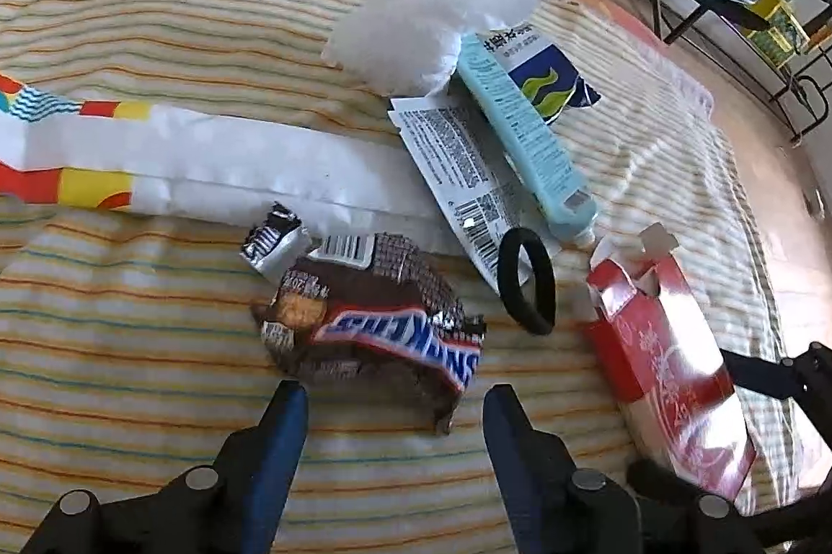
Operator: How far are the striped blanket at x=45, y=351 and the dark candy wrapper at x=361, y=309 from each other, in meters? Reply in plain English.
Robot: My estimate is 0.095 m.
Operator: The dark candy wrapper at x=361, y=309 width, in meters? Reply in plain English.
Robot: I'd estimate 0.062 m.
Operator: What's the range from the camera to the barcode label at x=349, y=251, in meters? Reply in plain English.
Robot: Maybe 0.130 m.
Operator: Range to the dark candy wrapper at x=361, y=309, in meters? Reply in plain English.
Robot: Around 0.120 m.
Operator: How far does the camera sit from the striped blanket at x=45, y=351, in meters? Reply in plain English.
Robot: Depth: 0.098 m.
